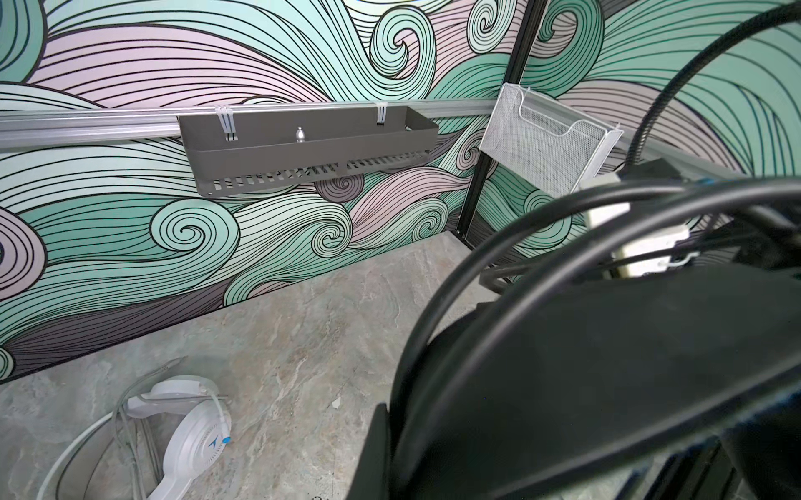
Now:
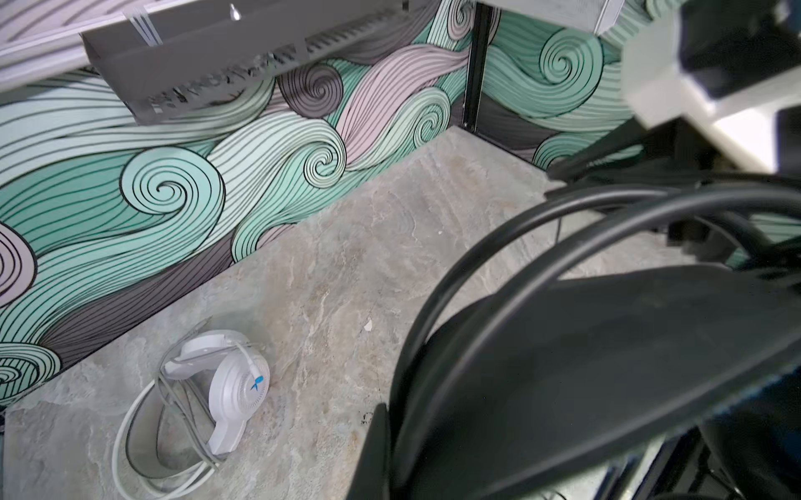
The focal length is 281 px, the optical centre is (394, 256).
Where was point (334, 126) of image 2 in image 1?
[348, 211]
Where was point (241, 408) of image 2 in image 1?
[194, 465]
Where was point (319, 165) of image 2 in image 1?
[327, 238]
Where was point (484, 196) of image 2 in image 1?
[463, 300]
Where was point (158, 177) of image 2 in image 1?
[186, 220]
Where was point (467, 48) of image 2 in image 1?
[469, 177]
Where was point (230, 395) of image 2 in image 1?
[189, 448]
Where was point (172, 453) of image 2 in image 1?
out of view
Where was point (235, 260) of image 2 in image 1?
[225, 304]
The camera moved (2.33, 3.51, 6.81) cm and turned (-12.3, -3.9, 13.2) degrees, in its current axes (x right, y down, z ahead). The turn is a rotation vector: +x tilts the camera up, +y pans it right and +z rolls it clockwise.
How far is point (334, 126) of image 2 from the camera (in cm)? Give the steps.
Match in image 1: (348, 211)
Lens distortion: small, but non-square pixels can throw off triangulation
Depth by eye ≈ 62.7 cm
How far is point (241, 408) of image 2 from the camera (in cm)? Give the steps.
Match in image 1: (194, 465)
Lens distortion: small, but non-square pixels can throw off triangulation
Depth by eye ≈ 39.6 cm
